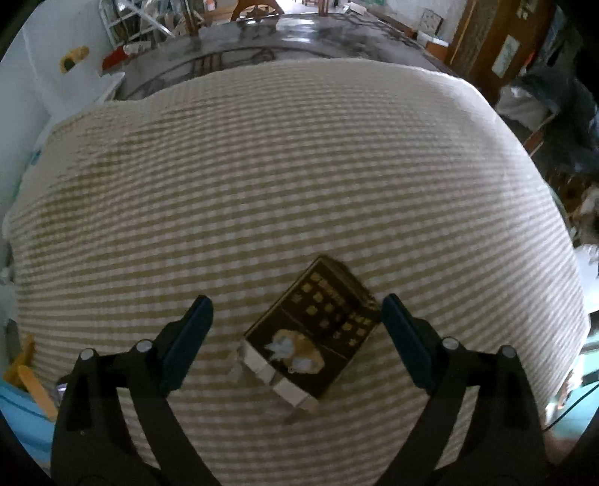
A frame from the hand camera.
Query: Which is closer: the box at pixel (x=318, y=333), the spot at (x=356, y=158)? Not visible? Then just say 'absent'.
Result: The box at pixel (x=318, y=333)
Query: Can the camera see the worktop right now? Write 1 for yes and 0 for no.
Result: 1
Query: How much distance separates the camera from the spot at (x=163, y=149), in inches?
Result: About 7.1 inches
